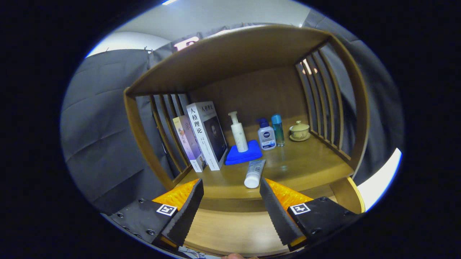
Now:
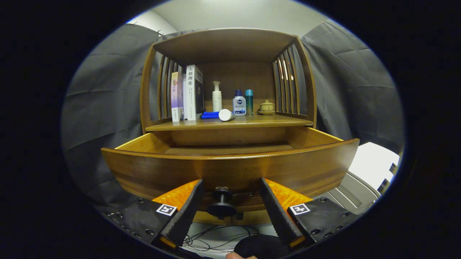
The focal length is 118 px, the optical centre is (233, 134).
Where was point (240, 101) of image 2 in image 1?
[267, 134]
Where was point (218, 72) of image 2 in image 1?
[231, 91]
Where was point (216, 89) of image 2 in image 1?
[235, 121]
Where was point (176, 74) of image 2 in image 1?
[178, 120]
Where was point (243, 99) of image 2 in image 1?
[271, 130]
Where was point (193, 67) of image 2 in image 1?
[194, 106]
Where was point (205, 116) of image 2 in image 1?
[229, 162]
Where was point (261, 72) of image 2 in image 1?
[284, 81]
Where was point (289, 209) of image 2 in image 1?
on the gripper
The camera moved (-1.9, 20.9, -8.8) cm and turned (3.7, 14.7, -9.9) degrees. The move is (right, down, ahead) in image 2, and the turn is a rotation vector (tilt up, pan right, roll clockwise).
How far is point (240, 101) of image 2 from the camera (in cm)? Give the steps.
Same point in image 1: (267, 134)
Lens distortion: too large to triangulate
Depth ≈ 51.6 cm
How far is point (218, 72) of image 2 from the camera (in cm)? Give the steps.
Same point in image 1: (231, 91)
Lens distortion: too large to triangulate
Depth ≈ 57.3 cm
